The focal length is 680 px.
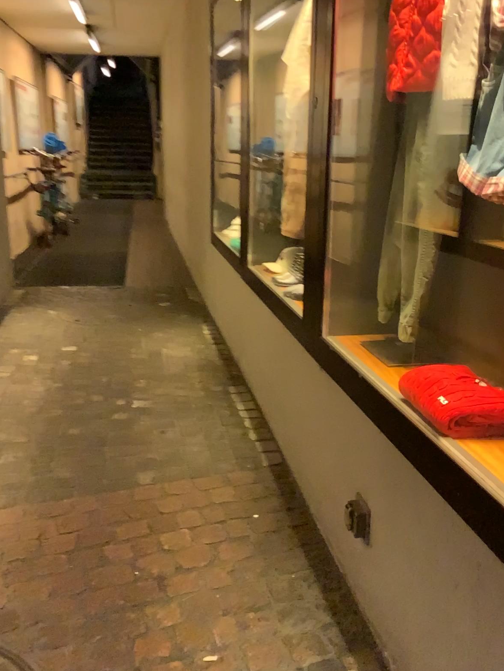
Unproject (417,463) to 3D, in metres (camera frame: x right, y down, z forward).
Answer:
(0.35, 0.27, 1.47)

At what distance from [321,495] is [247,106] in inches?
83.2

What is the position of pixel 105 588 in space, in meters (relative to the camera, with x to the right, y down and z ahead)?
(-0.42, 0.73, 2.00)

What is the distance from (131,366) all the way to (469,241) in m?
2.48

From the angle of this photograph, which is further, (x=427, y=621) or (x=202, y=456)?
(x=202, y=456)

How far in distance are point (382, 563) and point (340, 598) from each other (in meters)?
0.34

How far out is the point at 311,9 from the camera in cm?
204

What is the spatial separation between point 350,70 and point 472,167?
0.67 m

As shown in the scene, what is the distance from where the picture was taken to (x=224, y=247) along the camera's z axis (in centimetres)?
395

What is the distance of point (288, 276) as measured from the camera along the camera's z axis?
2484 mm

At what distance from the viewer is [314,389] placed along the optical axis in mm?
2207

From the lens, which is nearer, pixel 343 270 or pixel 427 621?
pixel 427 621

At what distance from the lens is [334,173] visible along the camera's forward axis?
6.83ft

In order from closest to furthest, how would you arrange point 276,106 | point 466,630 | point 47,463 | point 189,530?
point 466,630 < point 189,530 < point 47,463 < point 276,106

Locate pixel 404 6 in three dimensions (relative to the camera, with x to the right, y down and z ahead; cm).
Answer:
(38, -82, 166)

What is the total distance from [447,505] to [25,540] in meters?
1.44

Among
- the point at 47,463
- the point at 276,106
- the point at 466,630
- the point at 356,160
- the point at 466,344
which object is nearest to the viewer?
the point at 466,630

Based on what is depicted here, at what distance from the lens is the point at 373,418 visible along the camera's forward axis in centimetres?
172

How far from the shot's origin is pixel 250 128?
11.2ft

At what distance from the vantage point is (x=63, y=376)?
366cm

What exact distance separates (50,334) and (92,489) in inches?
81.0

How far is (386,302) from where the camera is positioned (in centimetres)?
196

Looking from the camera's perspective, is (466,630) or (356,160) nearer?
(466,630)
